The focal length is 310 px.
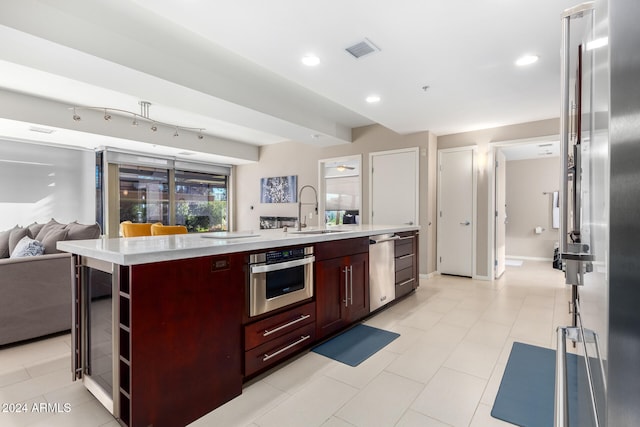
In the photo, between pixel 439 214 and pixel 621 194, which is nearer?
pixel 621 194

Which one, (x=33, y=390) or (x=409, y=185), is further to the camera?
(x=409, y=185)

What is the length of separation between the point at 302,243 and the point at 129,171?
5.32m

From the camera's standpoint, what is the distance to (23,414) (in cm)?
174

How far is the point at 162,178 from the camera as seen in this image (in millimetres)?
6715

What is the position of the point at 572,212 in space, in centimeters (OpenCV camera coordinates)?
(83, 0, 101)

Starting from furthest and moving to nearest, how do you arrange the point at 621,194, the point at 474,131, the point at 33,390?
the point at 474,131
the point at 33,390
the point at 621,194

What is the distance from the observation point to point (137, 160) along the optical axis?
6.09 metres

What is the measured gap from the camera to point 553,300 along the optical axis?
3.81 metres

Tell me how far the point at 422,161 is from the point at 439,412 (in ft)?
13.6

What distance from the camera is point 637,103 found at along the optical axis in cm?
26

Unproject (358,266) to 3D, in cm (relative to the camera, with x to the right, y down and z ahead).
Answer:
(37, 51, 298)

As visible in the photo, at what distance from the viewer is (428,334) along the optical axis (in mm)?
2818

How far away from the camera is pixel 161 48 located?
2.92 m

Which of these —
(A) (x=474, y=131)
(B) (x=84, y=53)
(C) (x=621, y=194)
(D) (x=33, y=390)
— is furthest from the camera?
(A) (x=474, y=131)

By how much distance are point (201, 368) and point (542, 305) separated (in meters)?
3.80

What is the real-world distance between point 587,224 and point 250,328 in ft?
5.79

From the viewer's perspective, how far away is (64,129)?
14.5 feet

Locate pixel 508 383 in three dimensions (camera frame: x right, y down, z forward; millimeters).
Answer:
(1236, 1114, 2023)

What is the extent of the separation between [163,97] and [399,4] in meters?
2.58

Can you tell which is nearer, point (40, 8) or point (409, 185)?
point (40, 8)

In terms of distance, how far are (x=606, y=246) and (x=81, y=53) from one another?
3298 millimetres

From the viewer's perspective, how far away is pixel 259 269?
6.45ft
